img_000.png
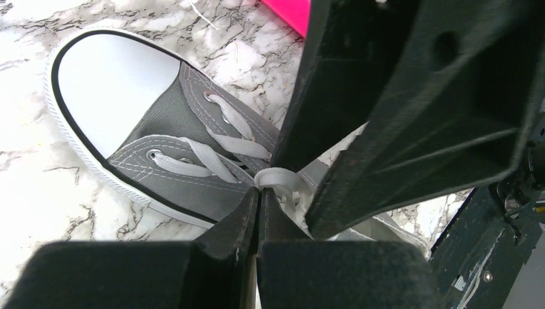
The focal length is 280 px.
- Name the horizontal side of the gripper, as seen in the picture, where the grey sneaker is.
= left
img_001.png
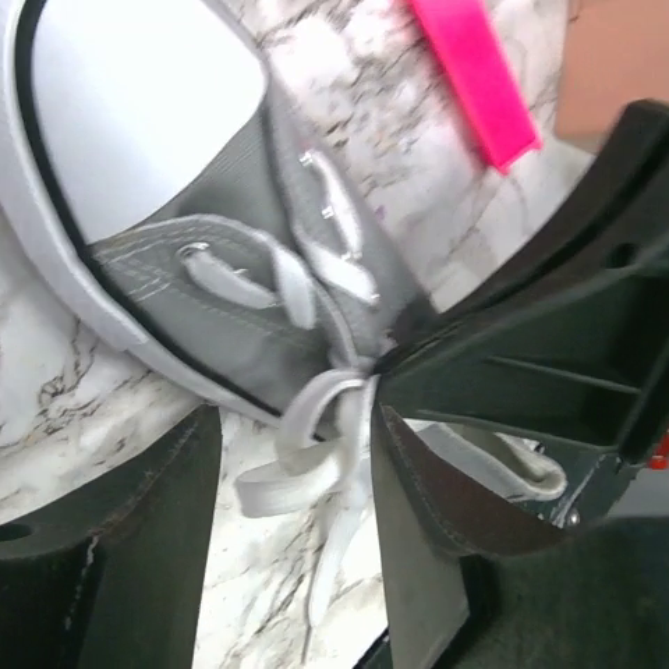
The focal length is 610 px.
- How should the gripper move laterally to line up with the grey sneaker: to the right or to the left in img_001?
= left
